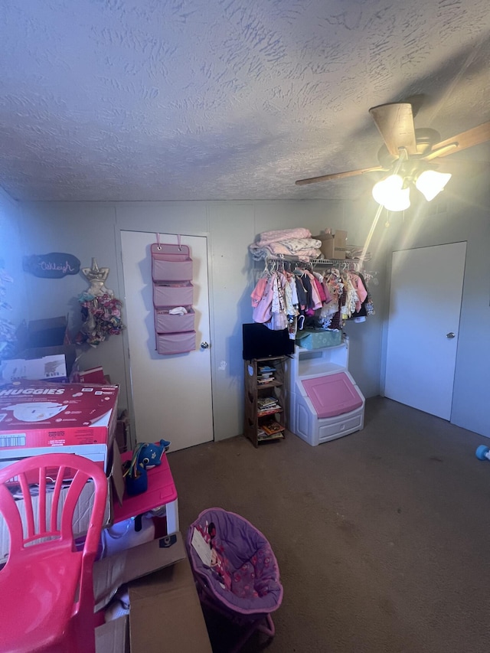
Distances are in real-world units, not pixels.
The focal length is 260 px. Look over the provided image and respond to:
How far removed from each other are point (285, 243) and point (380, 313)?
1.91m

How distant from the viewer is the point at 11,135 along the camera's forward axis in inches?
47.3

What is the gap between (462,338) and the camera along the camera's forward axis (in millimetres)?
2762

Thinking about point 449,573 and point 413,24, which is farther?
point 449,573

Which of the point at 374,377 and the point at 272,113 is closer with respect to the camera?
the point at 272,113

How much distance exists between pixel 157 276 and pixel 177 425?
144 centimetres

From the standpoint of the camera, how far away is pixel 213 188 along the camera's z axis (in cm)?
211

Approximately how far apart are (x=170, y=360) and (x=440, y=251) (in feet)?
10.4

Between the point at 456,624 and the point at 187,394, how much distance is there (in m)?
2.17

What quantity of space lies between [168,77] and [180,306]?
5.27 ft

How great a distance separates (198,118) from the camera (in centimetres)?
120

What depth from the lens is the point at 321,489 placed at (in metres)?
2.02

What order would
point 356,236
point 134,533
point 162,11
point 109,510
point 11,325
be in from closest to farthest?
point 162,11, point 109,510, point 134,533, point 11,325, point 356,236

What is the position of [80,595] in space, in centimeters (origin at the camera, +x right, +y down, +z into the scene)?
(-43, 71, 68)

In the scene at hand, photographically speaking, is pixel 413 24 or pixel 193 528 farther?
pixel 193 528

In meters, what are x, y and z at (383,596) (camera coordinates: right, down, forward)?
(0.71, 1.37, 1.31)

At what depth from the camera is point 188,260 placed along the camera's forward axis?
2.34 m

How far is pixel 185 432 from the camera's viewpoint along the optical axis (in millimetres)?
2580

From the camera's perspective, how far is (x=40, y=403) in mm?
1068

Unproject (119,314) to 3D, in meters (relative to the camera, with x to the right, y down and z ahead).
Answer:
(-1.04, -0.10, 2.13)

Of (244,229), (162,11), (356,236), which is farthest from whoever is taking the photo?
(356,236)

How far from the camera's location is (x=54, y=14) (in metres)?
0.71

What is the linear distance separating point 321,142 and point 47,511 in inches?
85.1
